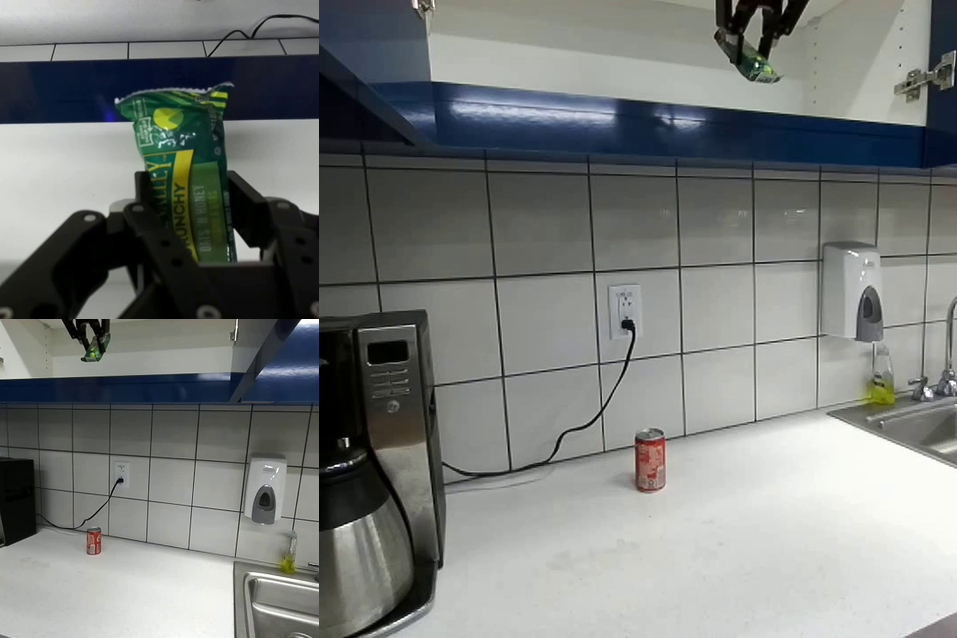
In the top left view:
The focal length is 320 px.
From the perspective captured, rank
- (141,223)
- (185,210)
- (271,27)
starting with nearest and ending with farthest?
(141,223) → (185,210) → (271,27)

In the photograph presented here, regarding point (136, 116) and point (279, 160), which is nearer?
point (136, 116)

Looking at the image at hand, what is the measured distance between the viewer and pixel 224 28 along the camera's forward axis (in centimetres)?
87.0

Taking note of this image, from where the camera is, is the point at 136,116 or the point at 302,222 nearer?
the point at 302,222

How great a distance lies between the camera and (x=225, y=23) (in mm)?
859

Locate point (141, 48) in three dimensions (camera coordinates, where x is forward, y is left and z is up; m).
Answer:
(0.867, 0.051, 0.299)

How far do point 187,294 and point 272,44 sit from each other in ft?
3.05

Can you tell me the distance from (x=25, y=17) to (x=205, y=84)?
2.454 feet

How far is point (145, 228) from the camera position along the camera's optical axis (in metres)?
0.11

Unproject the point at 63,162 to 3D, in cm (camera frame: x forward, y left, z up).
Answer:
(24.2, 7.4, -0.2)

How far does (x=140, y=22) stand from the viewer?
839mm

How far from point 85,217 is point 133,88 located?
0.14 m

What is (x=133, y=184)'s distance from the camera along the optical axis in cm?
26.8

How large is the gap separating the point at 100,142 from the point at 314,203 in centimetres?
19.7

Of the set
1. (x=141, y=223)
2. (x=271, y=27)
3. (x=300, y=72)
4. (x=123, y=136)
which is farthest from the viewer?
(x=271, y=27)

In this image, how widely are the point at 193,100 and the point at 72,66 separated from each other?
0.451 ft

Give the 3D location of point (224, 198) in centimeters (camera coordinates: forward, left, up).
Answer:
(15.4, -3.0, -1.8)

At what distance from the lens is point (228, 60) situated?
259mm

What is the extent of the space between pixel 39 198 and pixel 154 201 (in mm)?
166

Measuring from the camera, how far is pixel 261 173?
0.26 m

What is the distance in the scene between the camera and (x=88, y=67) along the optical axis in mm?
251

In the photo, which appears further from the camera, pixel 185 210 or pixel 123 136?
pixel 123 136

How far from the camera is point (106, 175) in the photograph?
25.8 centimetres
